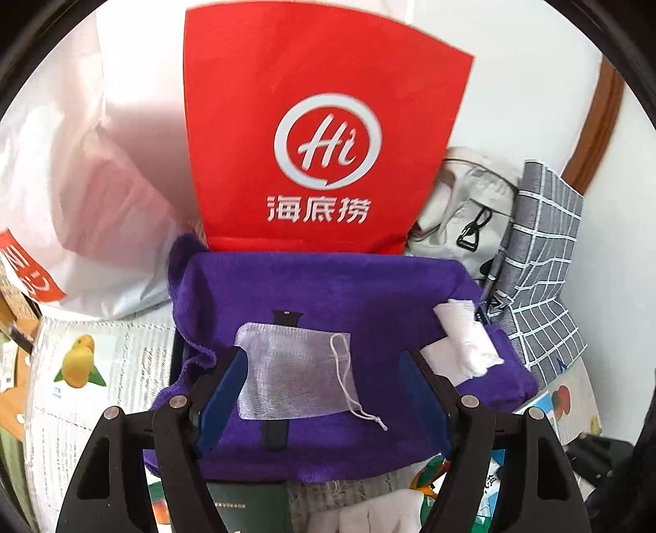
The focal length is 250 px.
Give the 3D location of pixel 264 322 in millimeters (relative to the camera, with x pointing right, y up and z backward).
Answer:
(-59, -37, -242)

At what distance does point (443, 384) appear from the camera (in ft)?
0.268

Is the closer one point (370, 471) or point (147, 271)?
point (370, 471)

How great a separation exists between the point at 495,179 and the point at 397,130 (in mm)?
159

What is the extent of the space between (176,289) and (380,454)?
23.4 cm

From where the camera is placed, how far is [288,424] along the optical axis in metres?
0.186

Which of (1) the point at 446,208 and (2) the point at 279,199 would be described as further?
(1) the point at 446,208

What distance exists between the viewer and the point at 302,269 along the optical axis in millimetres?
265

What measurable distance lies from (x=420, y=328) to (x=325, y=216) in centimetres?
16.1

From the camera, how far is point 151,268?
0.202 m

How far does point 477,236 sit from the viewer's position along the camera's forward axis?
10.93 inches

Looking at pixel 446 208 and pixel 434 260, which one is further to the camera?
pixel 434 260

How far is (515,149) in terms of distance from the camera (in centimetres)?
31.5

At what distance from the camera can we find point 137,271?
18.5cm

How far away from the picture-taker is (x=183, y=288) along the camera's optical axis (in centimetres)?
21.3

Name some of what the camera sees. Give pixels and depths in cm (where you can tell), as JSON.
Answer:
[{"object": "grey checked cloth", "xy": [546, 261]}, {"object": "white plastic bag", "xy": [83, 172]}, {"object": "black buckle", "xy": [469, 241], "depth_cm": 28.8}, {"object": "white mesh drawstring pouch", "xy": [294, 369]}, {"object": "desk", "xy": [94, 360]}, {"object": "white tissue pack", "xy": [466, 341], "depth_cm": 21.2}]

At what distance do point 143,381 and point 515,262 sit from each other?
423 millimetres

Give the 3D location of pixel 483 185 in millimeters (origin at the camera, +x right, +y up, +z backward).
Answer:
(193, 121, -243)
